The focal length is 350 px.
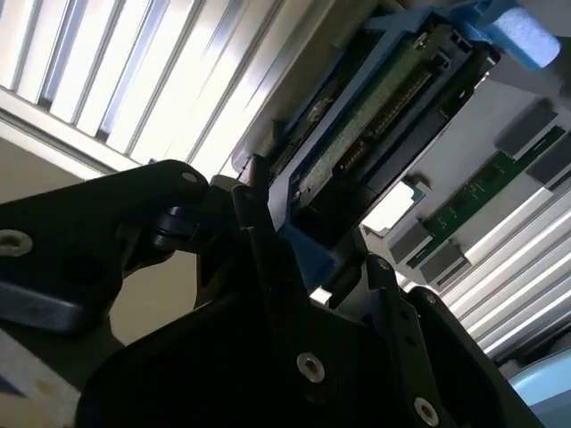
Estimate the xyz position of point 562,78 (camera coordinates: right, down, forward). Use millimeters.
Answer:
(178, -86, 223)

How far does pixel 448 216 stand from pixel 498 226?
59mm

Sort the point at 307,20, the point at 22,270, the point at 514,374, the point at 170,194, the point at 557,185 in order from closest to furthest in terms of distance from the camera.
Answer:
the point at 22,270 → the point at 170,194 → the point at 307,20 → the point at 557,185 → the point at 514,374

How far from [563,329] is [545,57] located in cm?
38.9

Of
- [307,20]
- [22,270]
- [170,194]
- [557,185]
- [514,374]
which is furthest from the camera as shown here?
[514,374]

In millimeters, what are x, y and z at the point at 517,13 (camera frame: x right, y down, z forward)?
(47, -40, 70)

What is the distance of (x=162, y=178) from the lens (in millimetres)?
100

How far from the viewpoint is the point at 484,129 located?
0.791 ft

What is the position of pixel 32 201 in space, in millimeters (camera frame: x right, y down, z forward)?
(-54, -2, 75)

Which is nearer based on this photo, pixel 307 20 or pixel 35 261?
pixel 35 261

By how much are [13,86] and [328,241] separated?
0.263 metres

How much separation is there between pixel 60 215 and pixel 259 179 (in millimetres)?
71

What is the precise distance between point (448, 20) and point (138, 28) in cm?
20.3

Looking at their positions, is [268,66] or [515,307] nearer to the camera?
[268,66]

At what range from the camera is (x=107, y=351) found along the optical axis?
0.064 m

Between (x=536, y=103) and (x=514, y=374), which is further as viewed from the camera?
(x=514, y=374)

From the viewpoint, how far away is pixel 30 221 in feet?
0.230

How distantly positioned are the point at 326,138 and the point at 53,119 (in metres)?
0.227

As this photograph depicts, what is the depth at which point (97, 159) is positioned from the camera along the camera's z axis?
0.901 ft

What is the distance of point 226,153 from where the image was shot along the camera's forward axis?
0.878 feet

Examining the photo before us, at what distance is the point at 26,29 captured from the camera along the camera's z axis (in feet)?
0.746

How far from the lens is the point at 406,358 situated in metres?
0.079

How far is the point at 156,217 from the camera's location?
3.73 inches
